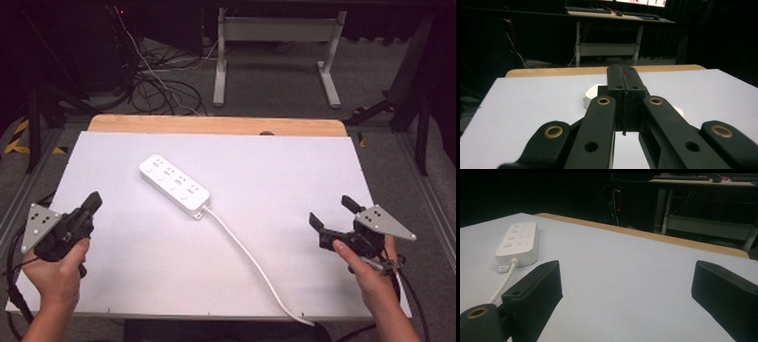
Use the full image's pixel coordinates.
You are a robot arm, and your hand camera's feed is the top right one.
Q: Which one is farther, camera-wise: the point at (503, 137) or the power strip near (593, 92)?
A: the power strip near (593, 92)
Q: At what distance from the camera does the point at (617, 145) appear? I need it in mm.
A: 264 mm
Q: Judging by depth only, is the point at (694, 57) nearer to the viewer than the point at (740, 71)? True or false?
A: false
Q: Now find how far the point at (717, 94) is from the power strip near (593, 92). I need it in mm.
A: 382 mm
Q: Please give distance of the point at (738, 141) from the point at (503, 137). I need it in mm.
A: 307 mm
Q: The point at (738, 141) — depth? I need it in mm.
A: 54 mm
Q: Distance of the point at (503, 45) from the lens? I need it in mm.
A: 1339 mm
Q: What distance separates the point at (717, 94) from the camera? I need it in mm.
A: 460 mm
